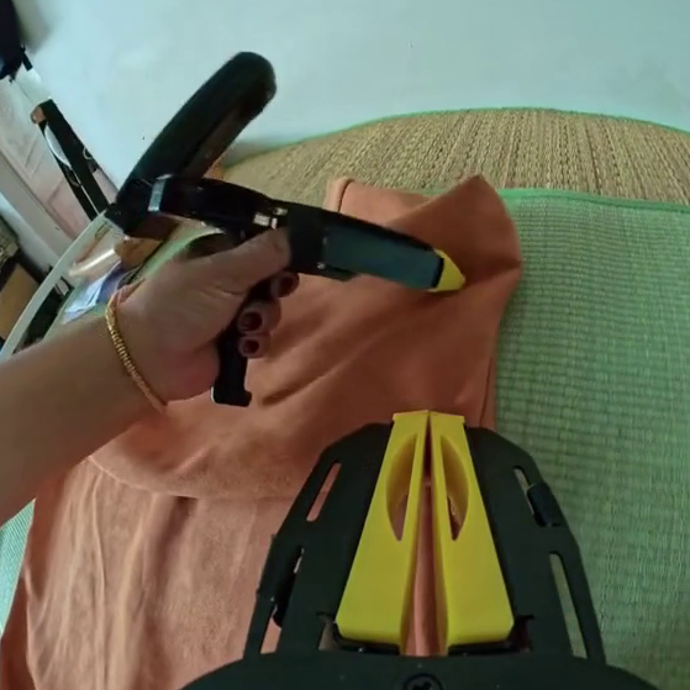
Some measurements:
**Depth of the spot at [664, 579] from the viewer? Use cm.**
10.2 cm

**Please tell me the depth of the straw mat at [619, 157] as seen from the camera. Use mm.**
335 mm

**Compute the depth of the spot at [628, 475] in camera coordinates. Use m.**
0.146 m

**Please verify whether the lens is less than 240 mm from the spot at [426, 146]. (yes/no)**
no

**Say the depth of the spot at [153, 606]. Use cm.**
20.9 cm

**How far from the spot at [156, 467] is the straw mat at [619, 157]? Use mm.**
617 mm

